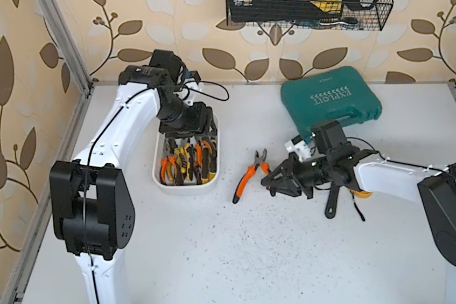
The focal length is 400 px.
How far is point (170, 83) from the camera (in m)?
0.71
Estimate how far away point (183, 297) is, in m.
0.84
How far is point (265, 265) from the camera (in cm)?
88.1
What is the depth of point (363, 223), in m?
0.95
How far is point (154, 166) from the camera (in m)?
0.97
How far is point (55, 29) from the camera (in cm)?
109.0
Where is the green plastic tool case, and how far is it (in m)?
(339, 96), 1.133 m
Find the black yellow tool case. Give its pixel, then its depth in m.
(249, 3), 0.847 m
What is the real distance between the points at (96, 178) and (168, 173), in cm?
48.6
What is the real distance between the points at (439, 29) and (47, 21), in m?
1.07
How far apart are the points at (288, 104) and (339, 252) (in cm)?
42.7
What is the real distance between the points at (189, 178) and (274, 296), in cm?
34.2
